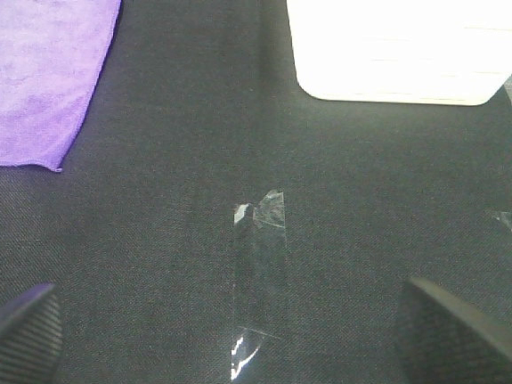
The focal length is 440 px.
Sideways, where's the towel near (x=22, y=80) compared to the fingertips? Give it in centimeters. Left 20.4 centimeters
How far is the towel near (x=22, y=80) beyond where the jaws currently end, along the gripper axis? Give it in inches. 15.0 inches
